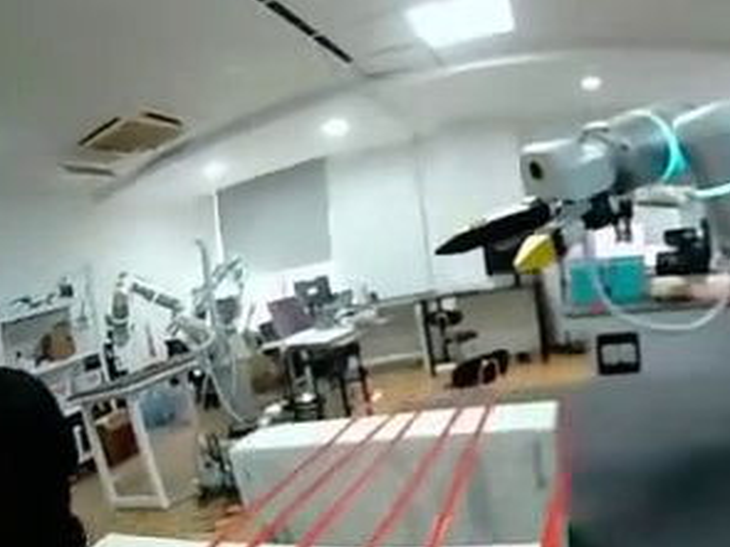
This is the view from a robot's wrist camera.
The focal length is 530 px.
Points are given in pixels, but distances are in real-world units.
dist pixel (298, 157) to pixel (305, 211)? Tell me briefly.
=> The straight-line distance between pixel (298, 157) and pixel (305, 211) is 0.62 m.
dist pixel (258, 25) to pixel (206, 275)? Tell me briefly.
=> The straight-line distance between pixel (258, 25) and pixel (206, 275) is 1.52 m.
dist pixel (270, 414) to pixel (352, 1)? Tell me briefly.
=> The straight-line distance between pixel (270, 414) and pixel (352, 1) is 2.43 m.
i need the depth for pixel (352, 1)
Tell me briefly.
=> By my estimate, pixel (352, 1) is 2.83 m from the camera.
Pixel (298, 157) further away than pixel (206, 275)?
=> Yep.
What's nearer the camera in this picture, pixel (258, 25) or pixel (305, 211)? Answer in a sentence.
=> Between pixel (258, 25) and pixel (305, 211), the one closer to the camera is pixel (258, 25).
